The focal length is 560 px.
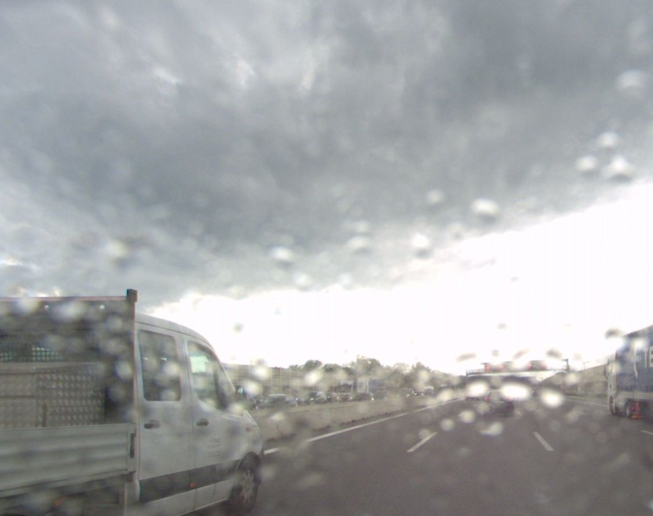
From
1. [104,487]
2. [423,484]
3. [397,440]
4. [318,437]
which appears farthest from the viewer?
[318,437]

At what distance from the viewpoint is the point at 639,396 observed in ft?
70.2

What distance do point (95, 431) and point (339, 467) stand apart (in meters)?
6.88

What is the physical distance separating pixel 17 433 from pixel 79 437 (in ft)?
1.73

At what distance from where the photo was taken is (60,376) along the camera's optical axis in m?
4.70

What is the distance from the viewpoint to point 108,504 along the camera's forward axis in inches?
193

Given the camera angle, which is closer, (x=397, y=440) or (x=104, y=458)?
(x=104, y=458)

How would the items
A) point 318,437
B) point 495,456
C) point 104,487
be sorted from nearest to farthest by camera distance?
point 104,487 < point 495,456 < point 318,437

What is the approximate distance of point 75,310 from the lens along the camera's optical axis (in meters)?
5.17

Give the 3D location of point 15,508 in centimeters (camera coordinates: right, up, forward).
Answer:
(-195, -163, 411)

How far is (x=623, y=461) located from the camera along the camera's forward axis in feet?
31.5

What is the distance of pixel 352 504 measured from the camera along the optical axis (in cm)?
719

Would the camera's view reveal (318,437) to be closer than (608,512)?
No

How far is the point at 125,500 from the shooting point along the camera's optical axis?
5.05 metres

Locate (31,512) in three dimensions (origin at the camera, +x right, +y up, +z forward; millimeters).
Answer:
(-1912, -1710, 4204)

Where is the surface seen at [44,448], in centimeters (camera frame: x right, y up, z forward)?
(-187, -133, 440)

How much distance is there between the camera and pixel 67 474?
4.54 m

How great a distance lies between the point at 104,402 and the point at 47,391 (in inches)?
21.3

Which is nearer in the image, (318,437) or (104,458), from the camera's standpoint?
(104,458)

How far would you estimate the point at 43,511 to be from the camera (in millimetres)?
4286

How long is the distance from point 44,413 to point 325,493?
4.69m

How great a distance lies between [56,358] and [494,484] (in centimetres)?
613

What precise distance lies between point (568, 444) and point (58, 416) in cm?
1222
